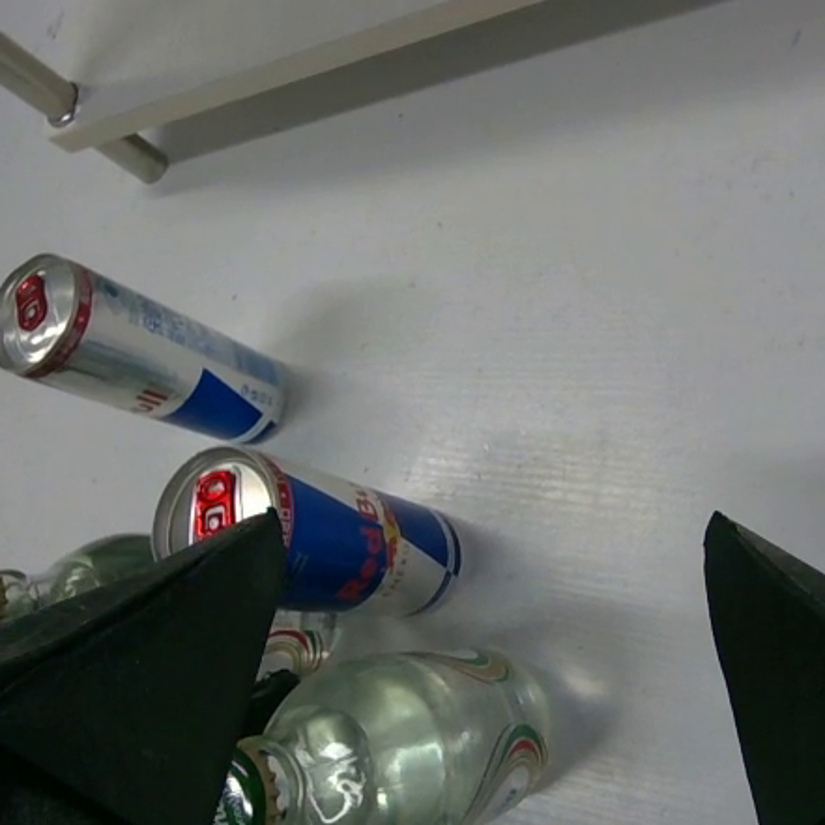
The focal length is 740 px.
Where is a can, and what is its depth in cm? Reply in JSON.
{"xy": [66, 328], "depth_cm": 28.7}
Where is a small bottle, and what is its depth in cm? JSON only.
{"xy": [391, 752], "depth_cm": 20.4}
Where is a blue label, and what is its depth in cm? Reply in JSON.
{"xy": [216, 410], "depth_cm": 36.2}
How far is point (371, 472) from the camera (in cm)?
37.5
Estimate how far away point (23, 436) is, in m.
0.485
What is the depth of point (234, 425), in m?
0.380
